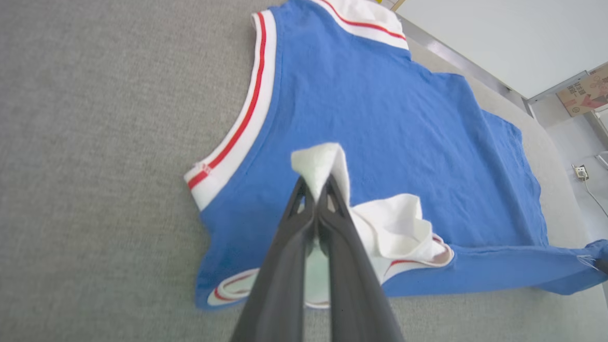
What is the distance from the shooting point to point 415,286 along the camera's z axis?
0.216 meters

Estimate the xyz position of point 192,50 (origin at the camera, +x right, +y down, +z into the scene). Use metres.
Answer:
(-0.084, -0.091, 0.185)

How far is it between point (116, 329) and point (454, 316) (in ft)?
0.869

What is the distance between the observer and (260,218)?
0.168 metres

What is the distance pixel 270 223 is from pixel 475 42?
1393 millimetres

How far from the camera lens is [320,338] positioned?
0.172m

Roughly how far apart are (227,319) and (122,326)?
0.176 ft

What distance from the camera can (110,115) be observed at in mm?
149

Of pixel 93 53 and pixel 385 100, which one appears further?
pixel 385 100

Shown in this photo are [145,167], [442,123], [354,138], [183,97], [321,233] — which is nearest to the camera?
[321,233]

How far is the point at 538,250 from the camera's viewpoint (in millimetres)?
259

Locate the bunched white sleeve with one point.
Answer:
(391, 229)

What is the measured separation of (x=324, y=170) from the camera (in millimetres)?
88

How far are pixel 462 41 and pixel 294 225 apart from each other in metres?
1.411

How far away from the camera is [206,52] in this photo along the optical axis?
0.190m

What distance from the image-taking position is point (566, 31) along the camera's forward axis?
100.5cm

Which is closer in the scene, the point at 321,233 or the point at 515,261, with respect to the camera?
the point at 321,233

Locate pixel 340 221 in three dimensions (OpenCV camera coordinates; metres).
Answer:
(0.011, 0.015, 0.076)
